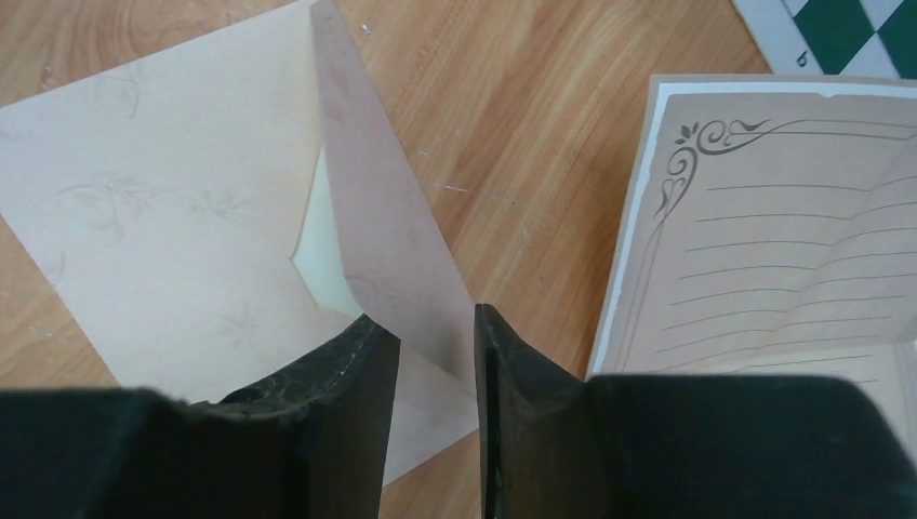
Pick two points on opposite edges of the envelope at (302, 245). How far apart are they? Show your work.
Physical size ≈ 11.2 cm
Endpoints: (92, 342), (420, 191)
Size in the image = sqrt((420 - 92)^2 + (342 - 191)^2) = 361 px
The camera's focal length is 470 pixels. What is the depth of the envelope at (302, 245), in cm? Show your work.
Distance = focal length * physical size / size in the image = 470 * 11.2 / 361 = 14.6 cm
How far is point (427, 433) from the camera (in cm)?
17.5
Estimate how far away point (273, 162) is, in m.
0.148
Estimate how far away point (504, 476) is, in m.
0.090
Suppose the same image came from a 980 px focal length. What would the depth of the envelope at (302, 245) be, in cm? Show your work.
Distance = focal length * physical size / size in the image = 980 * 11.2 / 361 = 30.4 cm
